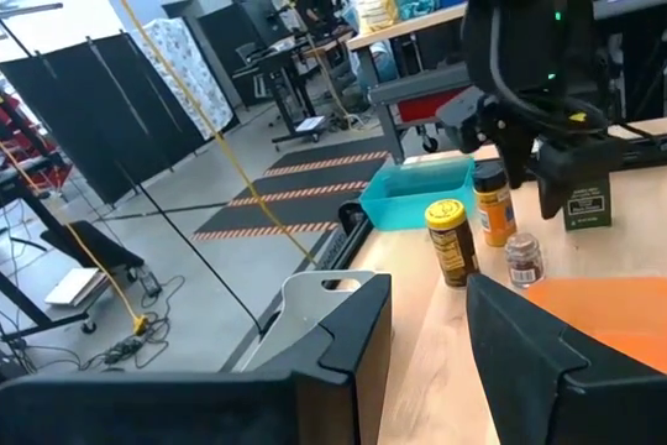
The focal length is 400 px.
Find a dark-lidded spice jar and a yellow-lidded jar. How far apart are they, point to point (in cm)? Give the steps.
Dark-lidded spice jar: pixel (523, 251), depth ≈ 45.9 cm
Yellow-lidded jar: pixel (448, 233), depth ≈ 47.5 cm
Gap across the image ≈ 8.6 cm
Depth gap = 47.5 - 45.9 = 1.6 cm
Total distance = √(gap across the image² + depth gap²) = √(8.6² + 1.6²) = 8.7 cm
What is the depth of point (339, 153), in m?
3.746
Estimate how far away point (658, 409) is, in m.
0.041
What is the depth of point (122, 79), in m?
4.645
